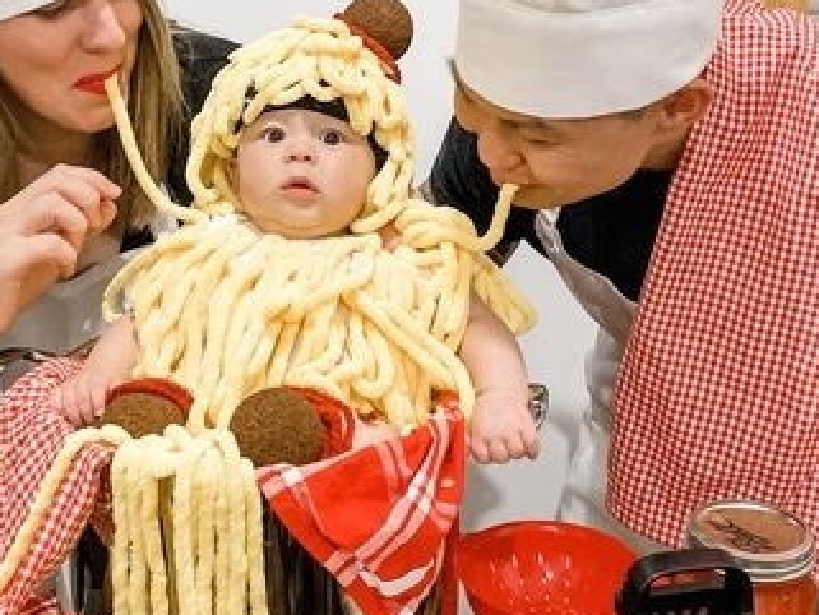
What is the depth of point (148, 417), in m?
0.86
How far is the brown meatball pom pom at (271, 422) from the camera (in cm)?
83.4
